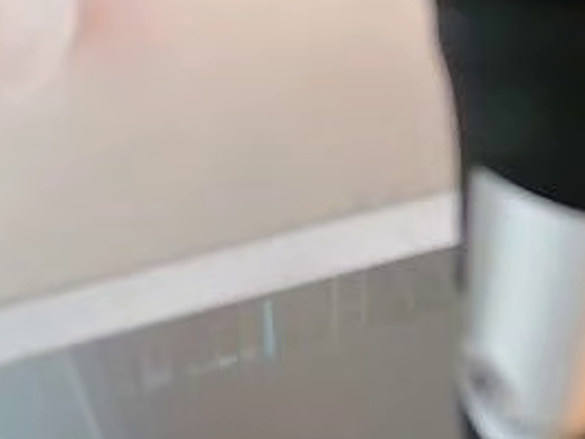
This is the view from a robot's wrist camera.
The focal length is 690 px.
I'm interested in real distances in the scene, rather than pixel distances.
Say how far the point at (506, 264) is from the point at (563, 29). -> 2.6 centimetres
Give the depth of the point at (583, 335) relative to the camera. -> 7.2 centimetres
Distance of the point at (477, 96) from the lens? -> 6.2 centimetres
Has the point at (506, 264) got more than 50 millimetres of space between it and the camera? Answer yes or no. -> yes
